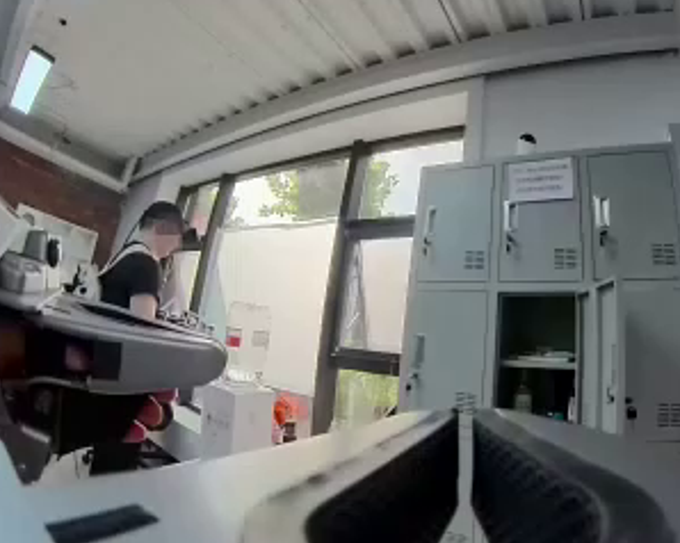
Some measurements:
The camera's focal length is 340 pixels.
Query: distance camera the open door at 608,361
In feet, please. Just the number.
Result: 2
Query: Tell which is farther away: point 357,53 or point 170,197.
Result: point 170,197
Query: the depth at point 256,402? In feet, please. Just the number.
Result: 6
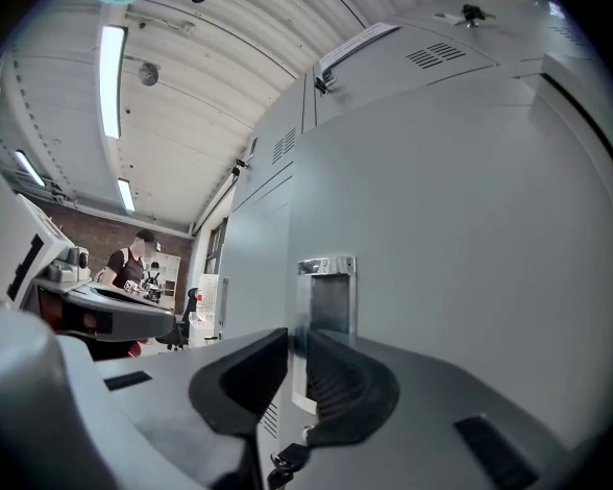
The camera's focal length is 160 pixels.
Query: distance camera point 211,146
In feet, please. Just the number.
Result: 5
Query: Tell which is farther away: point 192,190 or point 288,169.
Result: point 192,190
Query: the depth at point 237,251? In feet, please. Just the number.
Result: 1
